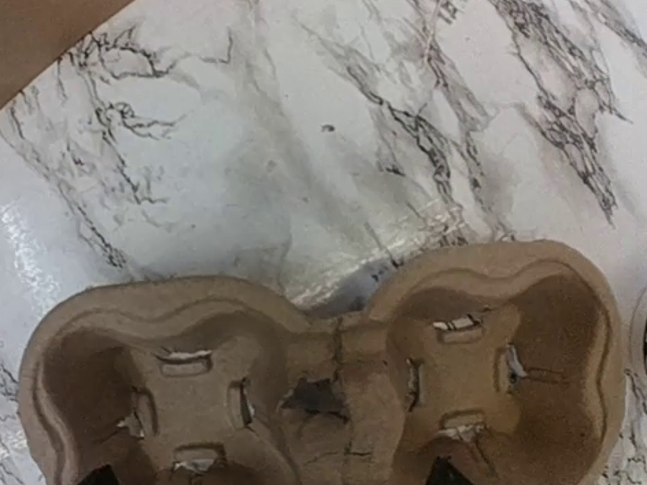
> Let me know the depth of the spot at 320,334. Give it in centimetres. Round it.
About 14 centimetres.
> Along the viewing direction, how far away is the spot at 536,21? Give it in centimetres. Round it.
About 21 centimetres.
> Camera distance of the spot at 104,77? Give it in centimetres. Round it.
About 18 centimetres.
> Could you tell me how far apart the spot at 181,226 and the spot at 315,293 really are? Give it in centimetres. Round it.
About 6 centimetres.
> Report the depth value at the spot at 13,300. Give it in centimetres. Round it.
About 17 centimetres.
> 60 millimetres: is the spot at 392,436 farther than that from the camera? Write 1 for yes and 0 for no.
1
